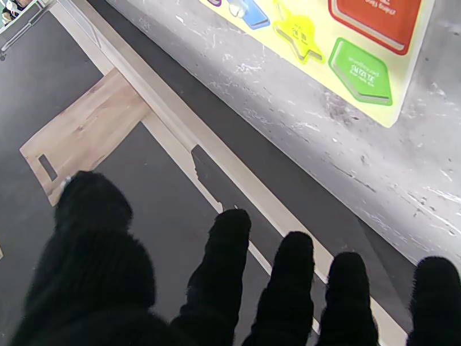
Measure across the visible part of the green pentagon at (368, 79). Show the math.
True size ~ 4.4 cm
Endpoints: (329, 57), (391, 93)
Apparent size = sqrt((391 - 329)**2 + (93 - 57)**2) = 72 px
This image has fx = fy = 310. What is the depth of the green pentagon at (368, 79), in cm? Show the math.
Distance from the camera = focal length * true size / apparent size = 310 * 4.4 / 72 = 18.9 cm
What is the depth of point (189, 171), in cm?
56.0
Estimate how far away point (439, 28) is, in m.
0.126
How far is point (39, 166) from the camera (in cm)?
61.2
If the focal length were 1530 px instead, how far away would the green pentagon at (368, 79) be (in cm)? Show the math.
Distance from the camera = focal length * true size / apparent size = 1530 * 4.4 / 72 = 93.5 cm
